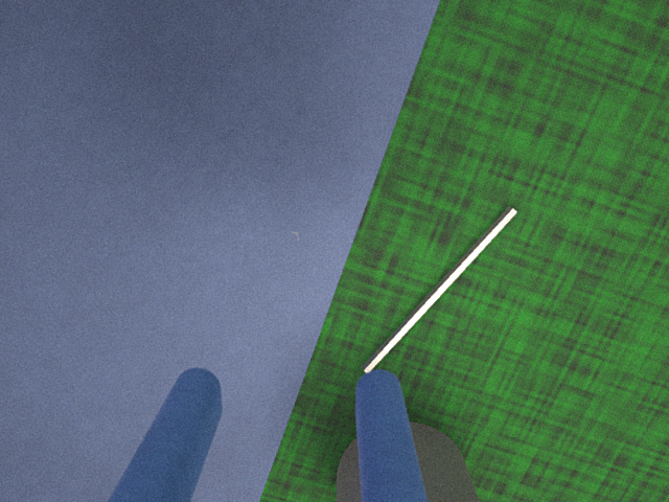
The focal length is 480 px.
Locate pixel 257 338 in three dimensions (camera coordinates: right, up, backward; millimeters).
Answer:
(-26, -30, -164)

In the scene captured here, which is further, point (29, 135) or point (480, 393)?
point (480, 393)

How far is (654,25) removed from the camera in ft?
0.45

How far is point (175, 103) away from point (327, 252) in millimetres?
66

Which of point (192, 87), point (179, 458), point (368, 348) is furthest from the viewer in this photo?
point (368, 348)

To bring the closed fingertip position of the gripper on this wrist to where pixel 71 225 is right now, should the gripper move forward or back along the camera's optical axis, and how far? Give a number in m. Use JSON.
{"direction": "forward", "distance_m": 0.065}

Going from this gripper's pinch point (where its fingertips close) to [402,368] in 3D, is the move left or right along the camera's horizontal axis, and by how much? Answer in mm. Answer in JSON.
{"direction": "right", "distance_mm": 32}

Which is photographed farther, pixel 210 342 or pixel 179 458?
pixel 210 342

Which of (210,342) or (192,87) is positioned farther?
(210,342)

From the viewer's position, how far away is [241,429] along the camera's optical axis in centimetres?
17.4

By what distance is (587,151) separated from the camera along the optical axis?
5.77 inches

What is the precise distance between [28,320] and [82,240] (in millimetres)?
36

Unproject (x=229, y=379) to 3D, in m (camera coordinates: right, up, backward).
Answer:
(-0.037, -0.045, -0.169)

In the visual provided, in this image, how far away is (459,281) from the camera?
158 millimetres

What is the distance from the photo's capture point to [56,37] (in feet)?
0.46

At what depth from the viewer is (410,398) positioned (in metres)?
0.17

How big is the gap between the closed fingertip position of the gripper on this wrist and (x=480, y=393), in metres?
0.10

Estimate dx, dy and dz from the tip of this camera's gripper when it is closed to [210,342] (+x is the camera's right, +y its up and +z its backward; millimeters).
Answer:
(-34, -5, -75)

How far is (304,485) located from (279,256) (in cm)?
9.0

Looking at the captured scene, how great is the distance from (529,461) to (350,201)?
0.12m

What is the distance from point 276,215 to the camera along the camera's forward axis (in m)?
0.15

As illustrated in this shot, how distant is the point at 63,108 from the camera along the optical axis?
145mm

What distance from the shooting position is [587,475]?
17.7cm

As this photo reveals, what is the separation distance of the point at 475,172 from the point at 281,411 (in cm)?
10.6

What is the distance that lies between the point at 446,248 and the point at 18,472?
0.587ft

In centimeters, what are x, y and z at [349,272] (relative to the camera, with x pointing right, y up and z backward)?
(0.5, -0.7, -15.8)

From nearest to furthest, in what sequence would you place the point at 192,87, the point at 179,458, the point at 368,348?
the point at 179,458 < the point at 192,87 < the point at 368,348
